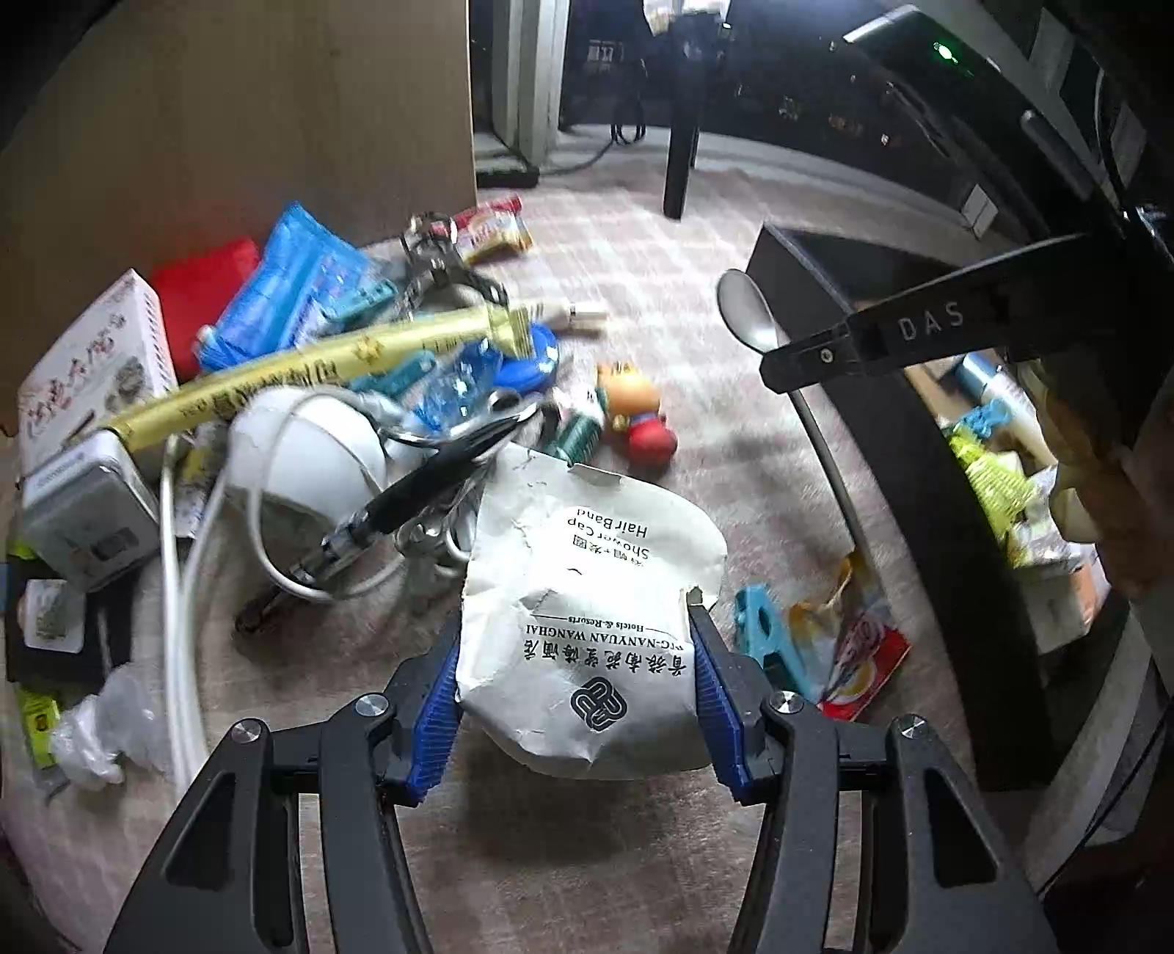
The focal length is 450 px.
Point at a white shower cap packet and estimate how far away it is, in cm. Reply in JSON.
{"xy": [577, 647], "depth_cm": 9.6}
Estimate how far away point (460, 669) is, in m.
0.094
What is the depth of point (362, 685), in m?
0.138
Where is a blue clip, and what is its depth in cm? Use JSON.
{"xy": [764, 637], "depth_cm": 14.9}
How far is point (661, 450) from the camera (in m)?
0.182
